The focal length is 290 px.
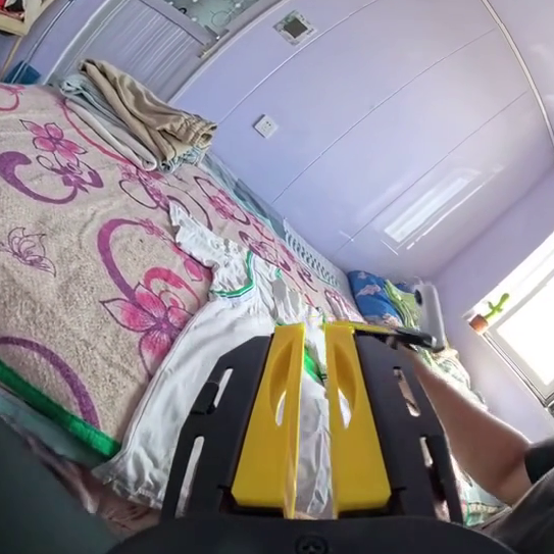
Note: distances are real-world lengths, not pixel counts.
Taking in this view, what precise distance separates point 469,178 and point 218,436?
3091 mm

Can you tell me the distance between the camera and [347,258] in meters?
2.638

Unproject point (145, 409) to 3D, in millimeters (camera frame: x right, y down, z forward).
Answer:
(-167, 154, 310)

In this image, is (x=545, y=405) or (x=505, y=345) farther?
(x=505, y=345)

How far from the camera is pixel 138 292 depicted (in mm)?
446

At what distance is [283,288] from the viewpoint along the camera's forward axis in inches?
40.51

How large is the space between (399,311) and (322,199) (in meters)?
1.128

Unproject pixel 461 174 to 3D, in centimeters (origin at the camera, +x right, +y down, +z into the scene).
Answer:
(169.7, -104.4, 231.1)

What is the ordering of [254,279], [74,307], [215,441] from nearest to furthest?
[215,441] → [74,307] → [254,279]

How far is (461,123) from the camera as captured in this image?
2.092 metres

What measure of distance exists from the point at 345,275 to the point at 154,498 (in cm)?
244.7

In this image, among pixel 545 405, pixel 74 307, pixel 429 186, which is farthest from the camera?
pixel 429 186

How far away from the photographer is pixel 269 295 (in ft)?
2.925

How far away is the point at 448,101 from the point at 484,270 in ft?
5.306

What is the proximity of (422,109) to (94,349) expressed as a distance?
2.722 metres

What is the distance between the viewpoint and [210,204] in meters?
1.144

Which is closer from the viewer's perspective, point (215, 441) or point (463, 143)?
point (215, 441)

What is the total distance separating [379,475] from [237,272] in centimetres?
79.5

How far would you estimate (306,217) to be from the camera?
2456mm

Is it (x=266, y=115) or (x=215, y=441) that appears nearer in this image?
(x=215, y=441)

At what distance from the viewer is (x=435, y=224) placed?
2.532m

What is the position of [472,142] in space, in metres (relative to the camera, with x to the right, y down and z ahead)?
(1.752, -1.351, 2.165)

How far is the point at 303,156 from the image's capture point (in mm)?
2233
